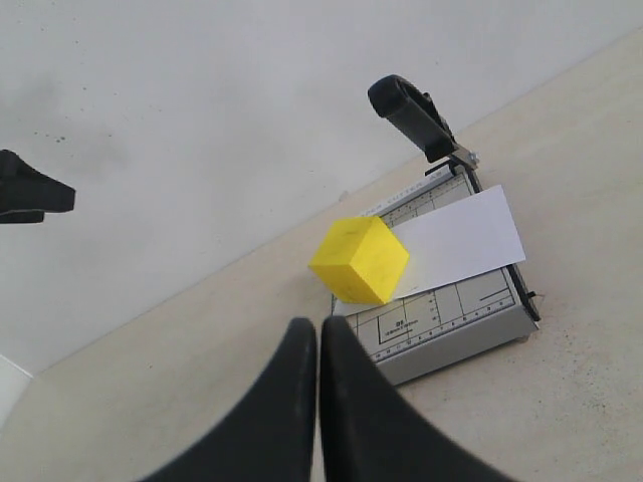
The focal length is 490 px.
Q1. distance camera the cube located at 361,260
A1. Close to 44.2cm.

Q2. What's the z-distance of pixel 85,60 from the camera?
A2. Looks like 64.6cm.

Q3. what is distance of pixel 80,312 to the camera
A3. Maybe 92.4cm.

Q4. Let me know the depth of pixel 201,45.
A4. Looks like 62.6cm.

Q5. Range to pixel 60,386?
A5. About 93.7cm from the camera.

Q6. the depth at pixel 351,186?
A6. Maybe 73.8cm.

